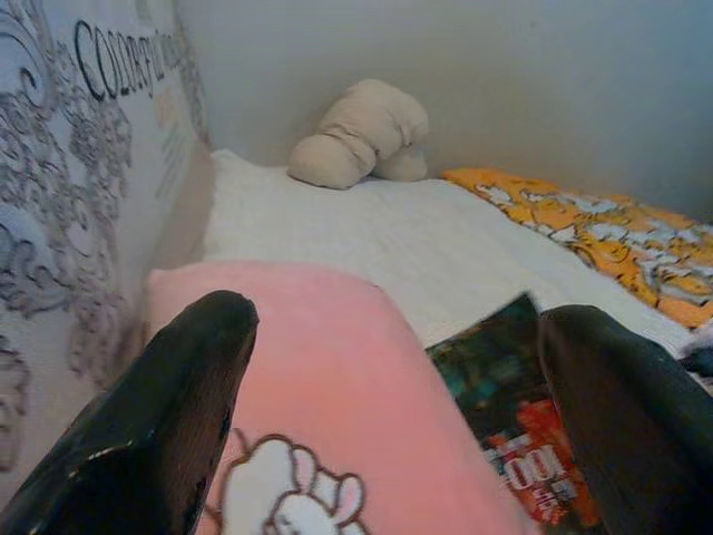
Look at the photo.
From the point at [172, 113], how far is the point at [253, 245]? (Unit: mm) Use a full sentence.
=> As the crow flies, the point at [172, 113] to the point at [253, 245] is 253 millimeters.
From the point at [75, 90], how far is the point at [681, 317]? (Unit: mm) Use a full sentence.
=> As the crow flies, the point at [75, 90] to the point at [681, 317] is 914 millimeters.
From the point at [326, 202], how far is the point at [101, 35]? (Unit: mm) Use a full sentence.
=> As the crow flies, the point at [326, 202] to the point at [101, 35] is 671 millimeters.
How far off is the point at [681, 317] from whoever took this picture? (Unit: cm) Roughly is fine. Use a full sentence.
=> In this image, the depth of the point at [681, 317] is roughly 79 centimeters.
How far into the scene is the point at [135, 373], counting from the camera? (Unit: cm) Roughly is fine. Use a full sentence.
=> The point at [135, 373] has a depth from the camera of 7 centimeters.
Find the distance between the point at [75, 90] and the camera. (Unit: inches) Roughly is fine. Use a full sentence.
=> The camera sees the point at [75, 90] at a depth of 12 inches.
